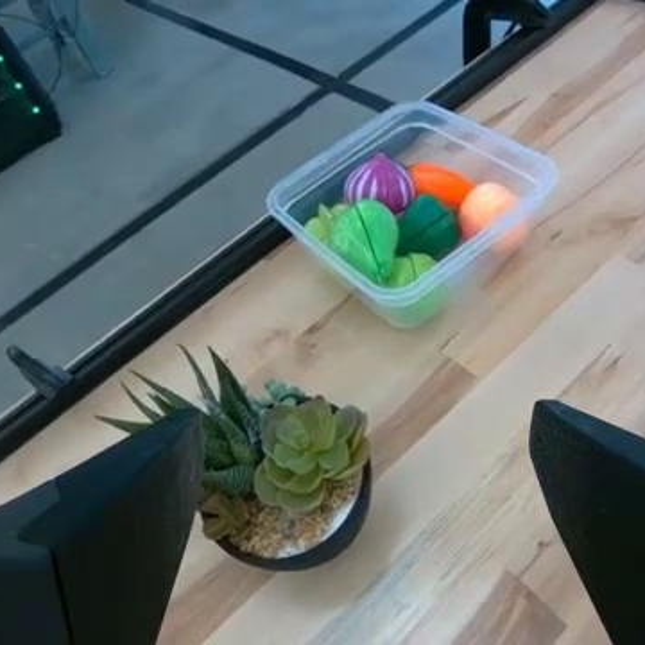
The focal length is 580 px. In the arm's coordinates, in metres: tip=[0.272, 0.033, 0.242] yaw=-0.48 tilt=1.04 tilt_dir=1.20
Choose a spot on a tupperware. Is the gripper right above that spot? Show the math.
Tupperware: at (412, 205)
Where the gripper would land: below the image
Offset right in the image: about 0.032 m
Offset up in the image: about 0.304 m
Image right, in the arm's axes = (cos(yaw), sin(yaw)) = (cos(-0.48), sin(-0.48)) = (0.887, -0.462)
Image up, in the arm's axes = (-sin(yaw), cos(yaw)) = (0.462, 0.887)
Move = offset right * image right + offset up * image up = 0.032 * (0.887, -0.462) + 0.304 * (0.462, 0.887) = (0.169, 0.255) m
Target = tip + move = (0.272, 0.033) + (0.169, 0.255) = (0.441, 0.288) m
Length of the move = sqrt(0.169^2 + 0.255^2) = 0.306 m
Lined up (within 0.02 m)? 0.306 >= 0.02, so no
